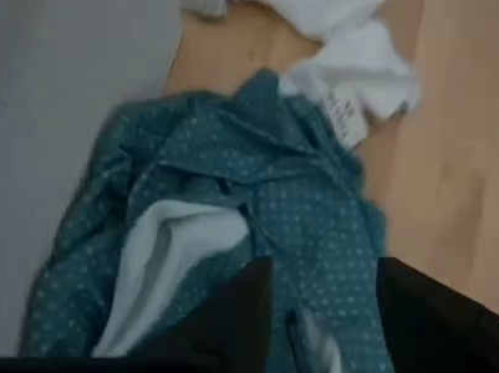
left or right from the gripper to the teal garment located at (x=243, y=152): left
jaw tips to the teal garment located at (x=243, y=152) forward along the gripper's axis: 15.4 centimeters
